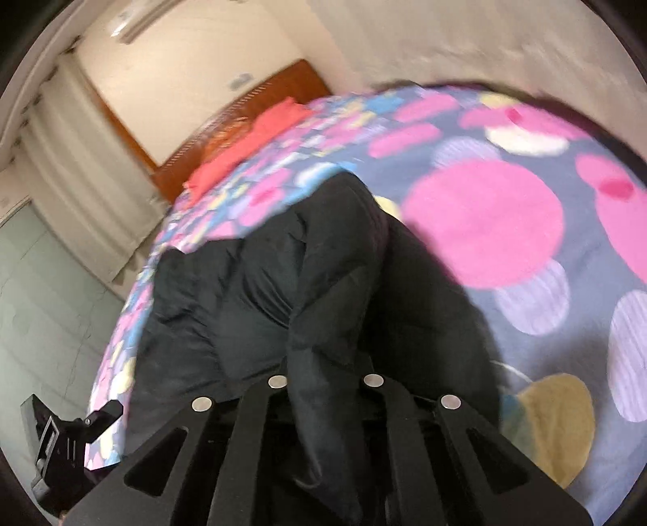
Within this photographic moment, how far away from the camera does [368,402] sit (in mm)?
75

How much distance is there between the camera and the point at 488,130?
0.27 m

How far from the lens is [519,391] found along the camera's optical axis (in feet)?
0.34

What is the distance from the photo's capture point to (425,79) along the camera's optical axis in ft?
1.57

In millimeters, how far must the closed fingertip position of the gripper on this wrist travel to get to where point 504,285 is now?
140

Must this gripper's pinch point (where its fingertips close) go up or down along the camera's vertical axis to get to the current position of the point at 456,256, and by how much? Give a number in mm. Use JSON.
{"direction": "up", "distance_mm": 49}

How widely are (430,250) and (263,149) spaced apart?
45.43 inches

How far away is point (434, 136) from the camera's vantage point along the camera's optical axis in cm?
34.0

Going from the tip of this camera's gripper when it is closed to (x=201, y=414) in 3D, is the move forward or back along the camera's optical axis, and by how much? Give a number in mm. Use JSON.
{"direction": "back", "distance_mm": 70}

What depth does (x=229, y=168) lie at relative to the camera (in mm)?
1185

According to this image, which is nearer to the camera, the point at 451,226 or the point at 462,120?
the point at 451,226

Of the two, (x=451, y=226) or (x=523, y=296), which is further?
(x=451, y=226)

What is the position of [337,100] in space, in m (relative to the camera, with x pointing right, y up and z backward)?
(0.062, 0.930, -1.128)

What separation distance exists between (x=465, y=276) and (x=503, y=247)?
0.05 metres

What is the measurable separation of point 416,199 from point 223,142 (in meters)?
1.33

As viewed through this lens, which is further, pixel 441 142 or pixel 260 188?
pixel 260 188

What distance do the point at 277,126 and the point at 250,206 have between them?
33.46 inches

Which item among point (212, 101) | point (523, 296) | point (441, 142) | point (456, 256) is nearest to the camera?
point (523, 296)

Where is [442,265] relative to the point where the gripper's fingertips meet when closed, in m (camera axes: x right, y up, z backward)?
(0.098, 0.041, -0.066)

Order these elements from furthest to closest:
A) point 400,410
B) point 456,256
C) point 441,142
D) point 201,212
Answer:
point 201,212 → point 441,142 → point 456,256 → point 400,410

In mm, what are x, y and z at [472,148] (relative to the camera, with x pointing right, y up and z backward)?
(202, 168, -268)

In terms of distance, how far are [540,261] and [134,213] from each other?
2.25m

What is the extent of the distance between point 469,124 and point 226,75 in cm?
173.9

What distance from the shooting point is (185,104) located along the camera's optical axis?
1273 millimetres

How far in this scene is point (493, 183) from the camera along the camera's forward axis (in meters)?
0.21

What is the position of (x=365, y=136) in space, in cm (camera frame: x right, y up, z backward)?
(8.8, 29.8, -49.0)

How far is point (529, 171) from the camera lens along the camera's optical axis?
0.19 meters
